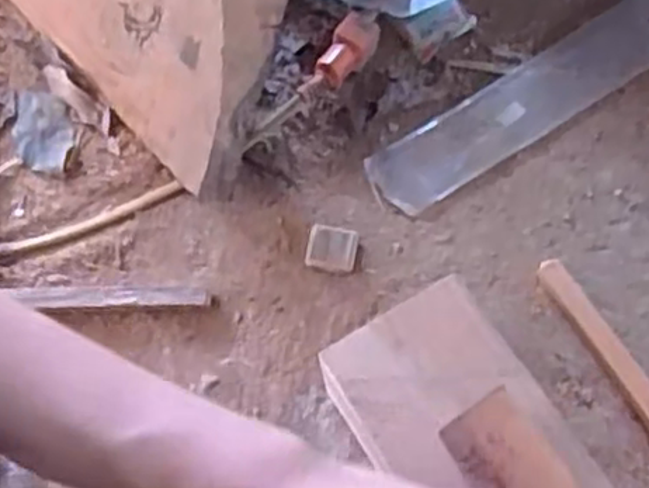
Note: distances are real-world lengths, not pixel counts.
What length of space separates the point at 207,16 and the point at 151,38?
0.240 ft

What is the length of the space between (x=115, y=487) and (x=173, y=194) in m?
0.357

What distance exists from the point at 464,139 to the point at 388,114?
0.059 m

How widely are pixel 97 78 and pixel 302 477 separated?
0.434 meters

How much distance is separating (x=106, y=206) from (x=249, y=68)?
0.174 m

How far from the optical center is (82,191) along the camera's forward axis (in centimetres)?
65.7

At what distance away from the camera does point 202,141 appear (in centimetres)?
60.8

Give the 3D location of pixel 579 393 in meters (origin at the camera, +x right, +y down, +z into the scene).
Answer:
(0.164, 0.096, 0.573)

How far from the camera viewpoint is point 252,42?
528mm

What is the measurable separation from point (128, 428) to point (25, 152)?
1.367ft

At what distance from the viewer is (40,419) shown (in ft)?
1.005

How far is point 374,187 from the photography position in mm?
643

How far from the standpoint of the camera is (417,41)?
68.1 cm

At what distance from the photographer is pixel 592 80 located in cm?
66.4

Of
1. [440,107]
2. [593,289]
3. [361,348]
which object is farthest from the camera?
[440,107]

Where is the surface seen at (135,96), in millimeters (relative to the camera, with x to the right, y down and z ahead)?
(-131, -103, 639)

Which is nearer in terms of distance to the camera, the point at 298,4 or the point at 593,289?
the point at 593,289

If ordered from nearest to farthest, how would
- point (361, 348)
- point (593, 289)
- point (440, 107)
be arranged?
1. point (361, 348)
2. point (593, 289)
3. point (440, 107)

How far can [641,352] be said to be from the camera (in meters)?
0.580

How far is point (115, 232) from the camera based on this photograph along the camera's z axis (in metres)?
0.641

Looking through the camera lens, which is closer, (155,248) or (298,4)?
(155,248)

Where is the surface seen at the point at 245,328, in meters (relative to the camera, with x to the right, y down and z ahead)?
(-0.053, 0.057, 0.607)
